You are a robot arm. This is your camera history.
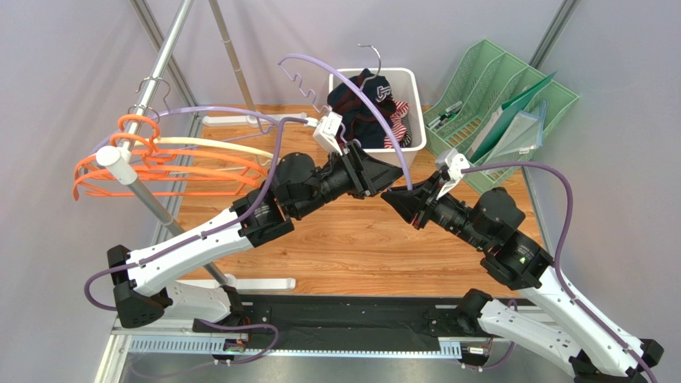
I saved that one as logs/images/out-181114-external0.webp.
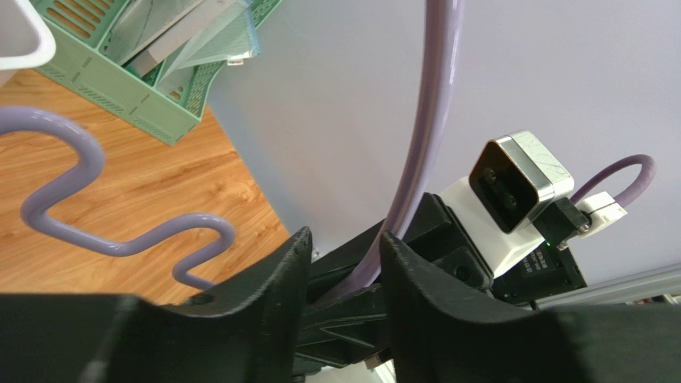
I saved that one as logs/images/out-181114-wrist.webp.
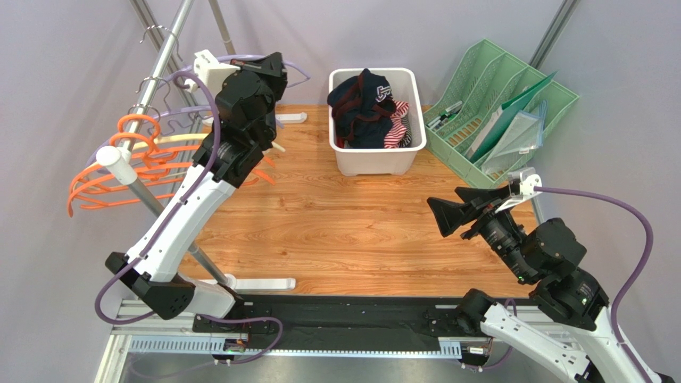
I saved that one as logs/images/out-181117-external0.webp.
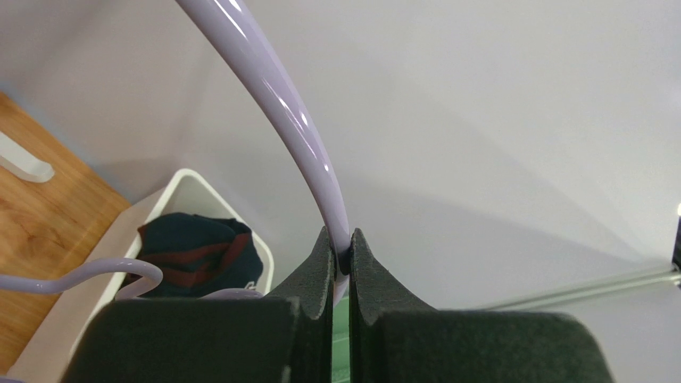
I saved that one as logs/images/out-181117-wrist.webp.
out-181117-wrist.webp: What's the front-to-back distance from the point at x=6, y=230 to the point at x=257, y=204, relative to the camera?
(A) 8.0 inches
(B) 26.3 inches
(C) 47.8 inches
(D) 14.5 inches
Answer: (A) 8.0 inches
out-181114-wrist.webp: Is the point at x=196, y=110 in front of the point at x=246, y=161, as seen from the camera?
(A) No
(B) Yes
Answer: (B) Yes
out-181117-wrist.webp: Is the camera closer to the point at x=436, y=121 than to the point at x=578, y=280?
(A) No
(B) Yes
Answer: (B) Yes
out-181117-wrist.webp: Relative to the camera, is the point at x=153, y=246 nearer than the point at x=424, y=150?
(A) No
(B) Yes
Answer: (B) Yes
